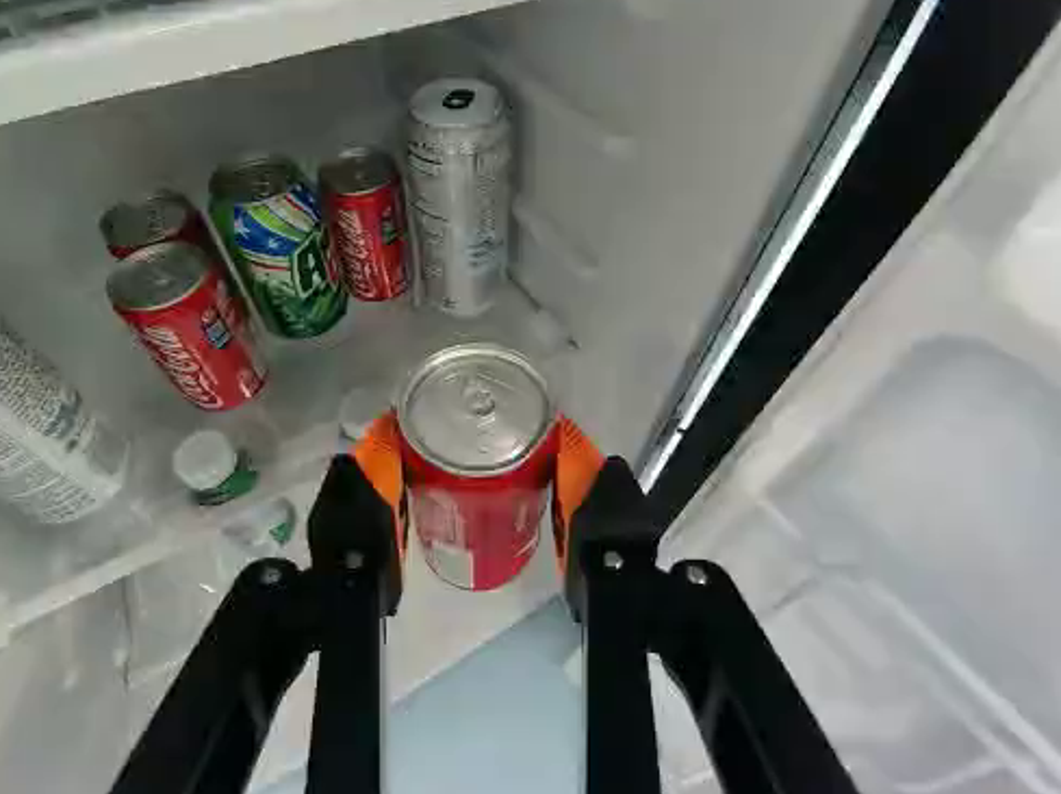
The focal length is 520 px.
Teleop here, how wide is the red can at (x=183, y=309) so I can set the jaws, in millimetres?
56 millimetres.
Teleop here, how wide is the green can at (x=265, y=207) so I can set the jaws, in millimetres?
61 millimetres.
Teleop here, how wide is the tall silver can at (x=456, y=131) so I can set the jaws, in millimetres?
65 millimetres.
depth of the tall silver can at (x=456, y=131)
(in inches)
11.4 inches.
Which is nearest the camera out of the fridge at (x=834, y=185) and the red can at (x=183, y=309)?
The fridge.
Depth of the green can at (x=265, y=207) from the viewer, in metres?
0.301 metres.
